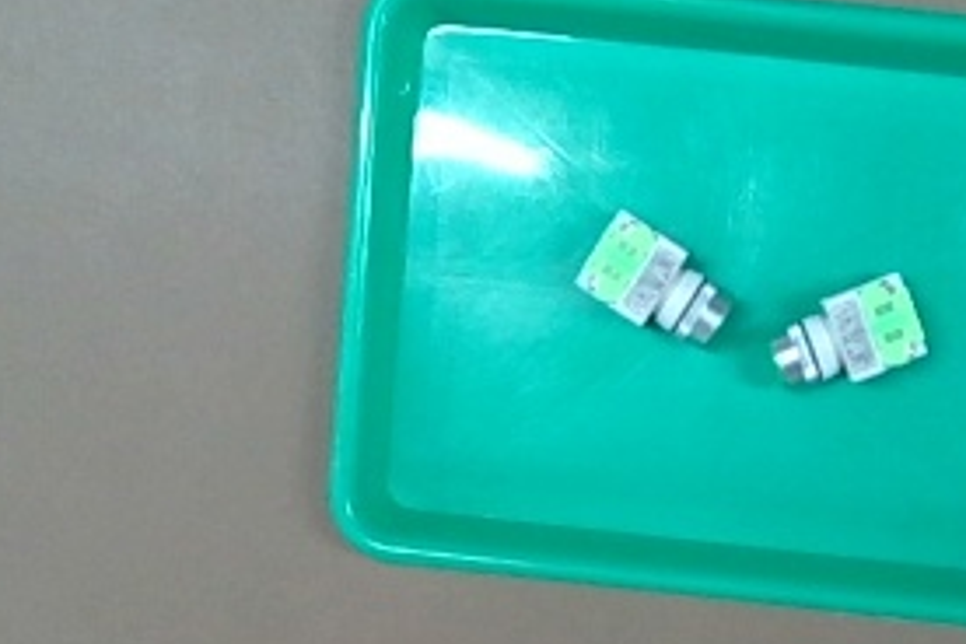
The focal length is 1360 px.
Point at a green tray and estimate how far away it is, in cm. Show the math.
Location: (820, 145)
Edges: (716, 594), (777, 2)
Span in pixels = √((777 − 716)² + (594 − 2)²) = 595 px
Physical span ≈ 25.0 cm
Distance = focal length × physical span ÷ span in pixels = 1360 × 25.0 ÷ 595 = 57.1 cm
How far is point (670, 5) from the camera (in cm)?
56.0
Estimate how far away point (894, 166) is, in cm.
58.5
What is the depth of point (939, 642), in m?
0.619
